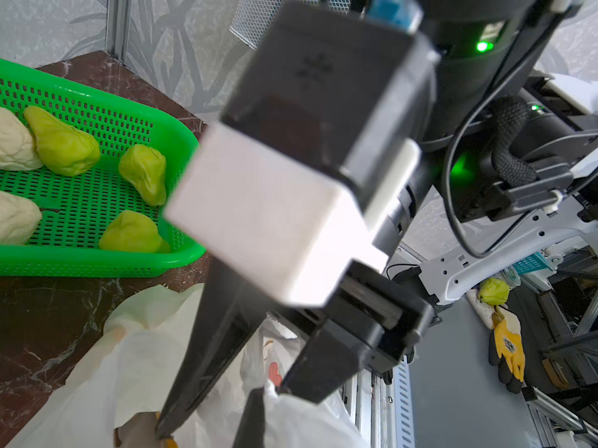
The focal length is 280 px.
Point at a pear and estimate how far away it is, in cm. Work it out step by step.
Location: (68, 150)
Opposite edges: (45, 165), (67, 124)
Span in pixels = sqrt((67 - 45)^2 + (165 - 124)^2) = 47 px
Real span ≈ 5.9 cm
Distance from the camera = focal length * real span / span in pixels = 280 * 5.9 / 47 = 35.1 cm
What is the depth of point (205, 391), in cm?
13.3
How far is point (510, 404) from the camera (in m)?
0.63
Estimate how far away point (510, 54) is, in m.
0.11
